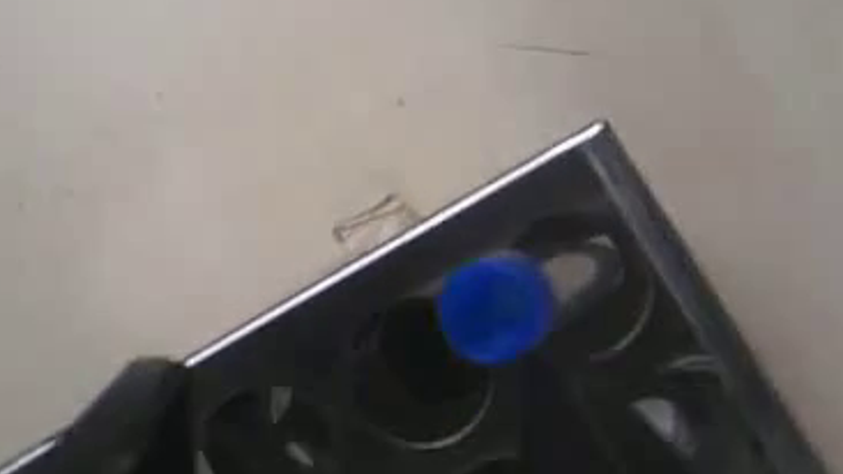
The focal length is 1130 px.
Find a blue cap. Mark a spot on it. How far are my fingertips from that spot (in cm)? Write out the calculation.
Where the fingertips would meet: at (360, 437), depth ≈ 12.0 cm
Blue cap: at (498, 304), depth ≈ 13.0 cm
Ahead = object depth − fingertip depth = 13.0 − 12.0 = 1.0 cm
Right of the fingertips ≈ 1.6 cm
Down from the fingertips ≈ -1.3 cm
Straight-line distance = √(ahead² + right² + down²) = √(1.0² + 1.6² + (-1.3)²) = 2.3 cm
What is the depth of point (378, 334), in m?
0.165
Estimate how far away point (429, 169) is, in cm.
25.1
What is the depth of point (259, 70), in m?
0.258
